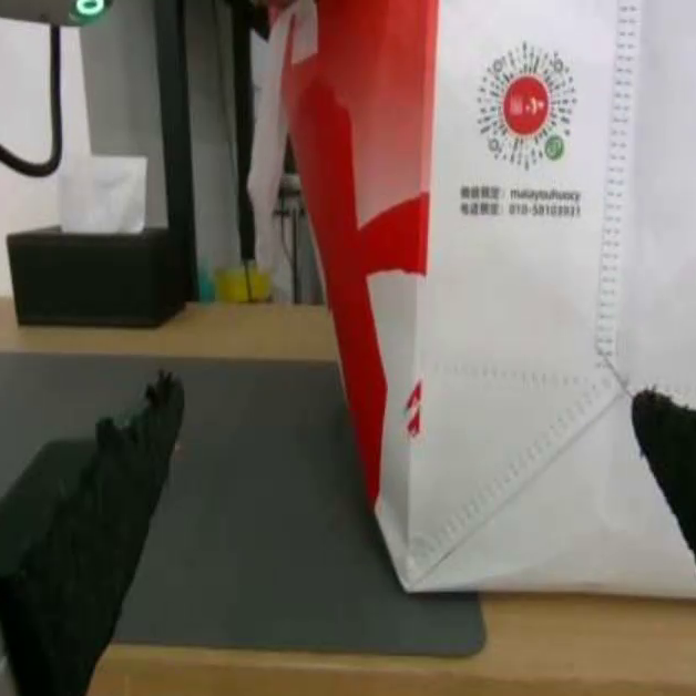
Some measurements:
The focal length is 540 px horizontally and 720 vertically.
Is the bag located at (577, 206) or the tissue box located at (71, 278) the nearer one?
The nearer to the camera, of the bag located at (577, 206) and the tissue box located at (71, 278), is the bag.
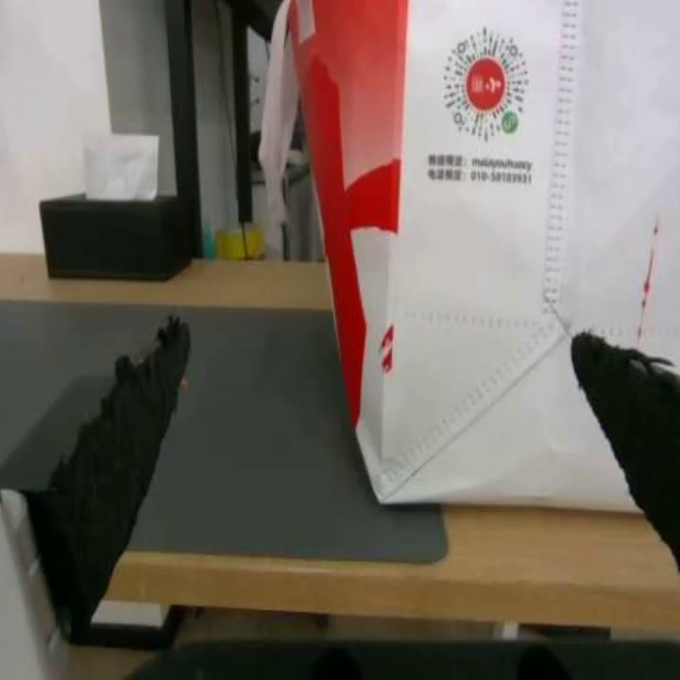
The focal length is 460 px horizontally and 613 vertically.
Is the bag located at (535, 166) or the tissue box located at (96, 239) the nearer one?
The nearer to the camera, of the bag located at (535, 166) and the tissue box located at (96, 239), is the bag.
